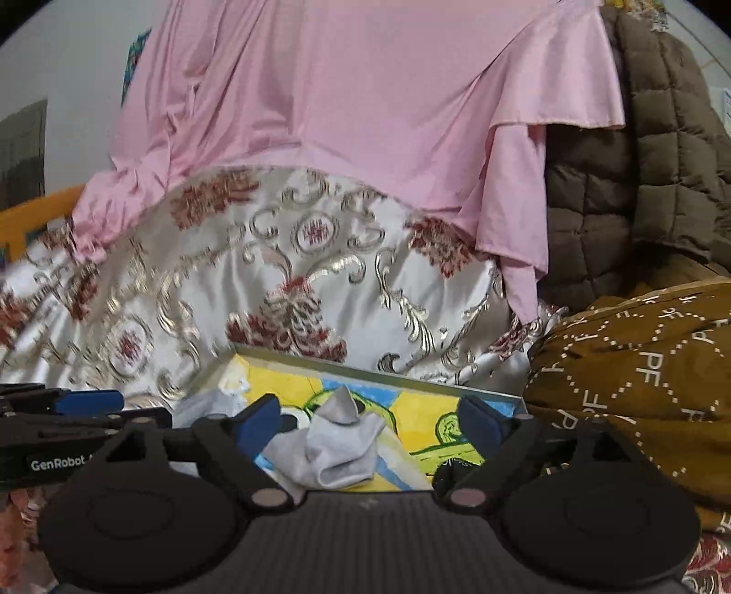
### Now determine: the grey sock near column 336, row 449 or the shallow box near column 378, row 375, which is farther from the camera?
The shallow box

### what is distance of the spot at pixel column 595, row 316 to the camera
32.3 cm

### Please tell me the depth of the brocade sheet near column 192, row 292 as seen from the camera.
36.4 cm

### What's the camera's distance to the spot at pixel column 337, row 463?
18.4 cm

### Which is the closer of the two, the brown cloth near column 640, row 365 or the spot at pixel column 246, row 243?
The brown cloth near column 640, row 365

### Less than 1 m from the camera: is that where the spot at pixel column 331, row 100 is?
Yes

